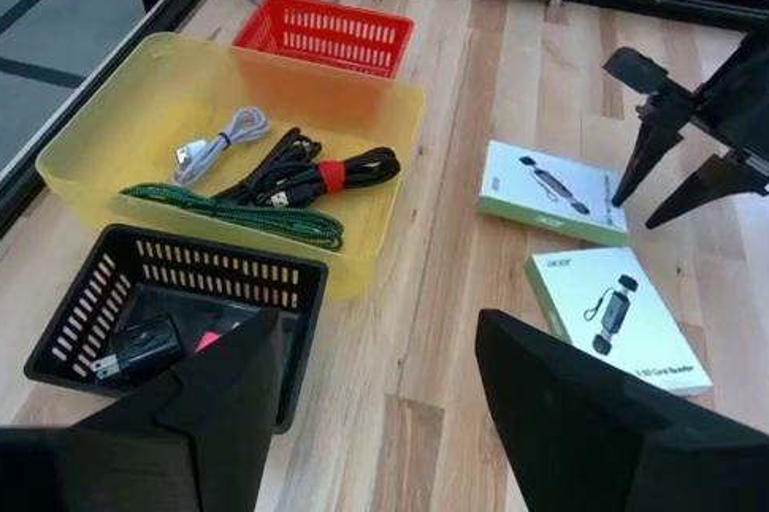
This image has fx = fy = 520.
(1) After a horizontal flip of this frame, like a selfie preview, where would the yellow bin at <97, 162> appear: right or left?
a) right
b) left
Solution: a
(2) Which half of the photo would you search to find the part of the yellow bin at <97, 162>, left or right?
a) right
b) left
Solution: b
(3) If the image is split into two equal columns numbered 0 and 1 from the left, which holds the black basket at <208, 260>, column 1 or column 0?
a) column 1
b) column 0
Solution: b
